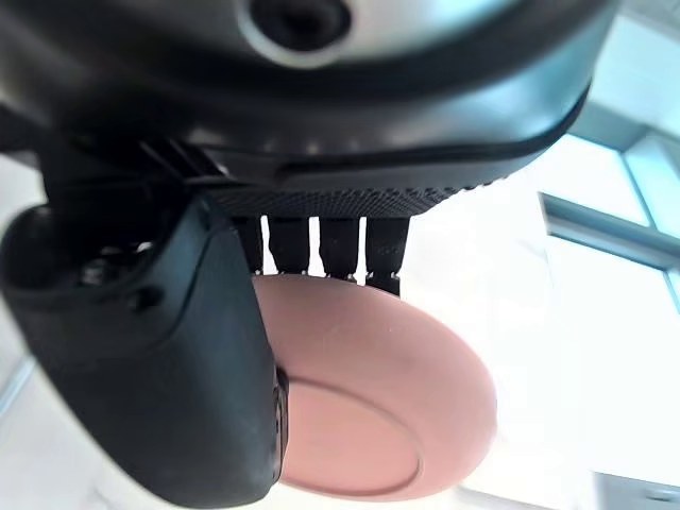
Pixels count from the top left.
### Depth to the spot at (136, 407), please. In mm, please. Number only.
57

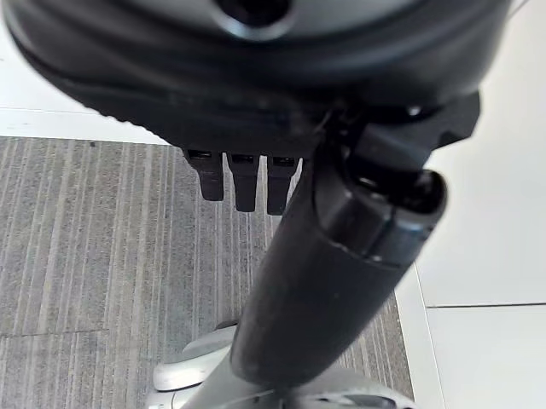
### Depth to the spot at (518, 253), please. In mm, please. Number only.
380

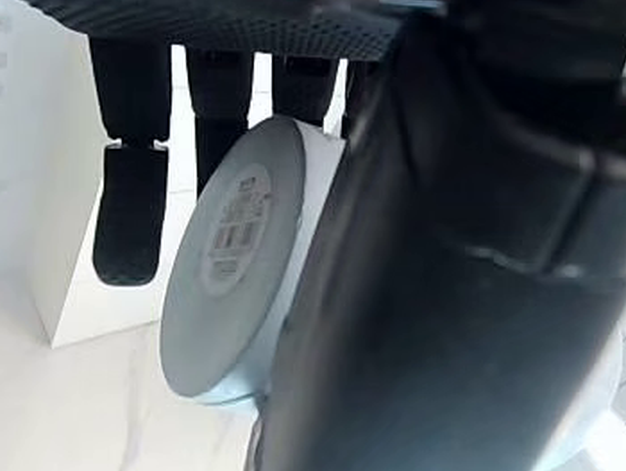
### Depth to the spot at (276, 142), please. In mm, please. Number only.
119

